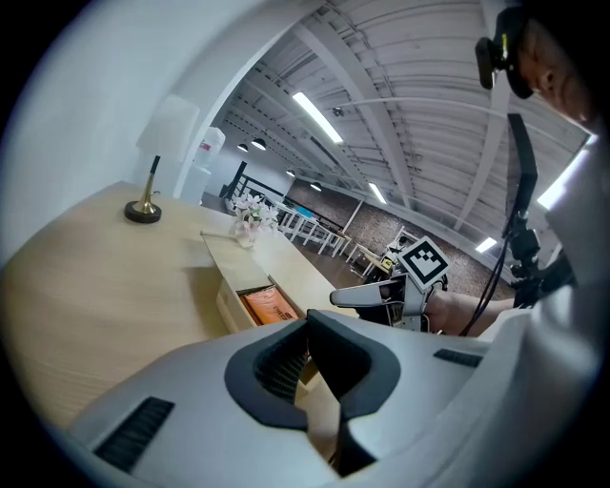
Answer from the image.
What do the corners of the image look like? Dark, from the fisheye lens
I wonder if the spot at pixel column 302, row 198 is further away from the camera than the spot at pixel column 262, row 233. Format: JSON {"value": true}
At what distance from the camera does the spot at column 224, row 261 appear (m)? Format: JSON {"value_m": 0.29}
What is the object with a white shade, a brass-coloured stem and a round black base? A table lamp
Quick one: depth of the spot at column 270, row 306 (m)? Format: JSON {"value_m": 0.24}
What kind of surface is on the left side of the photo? A light wooden tabletop
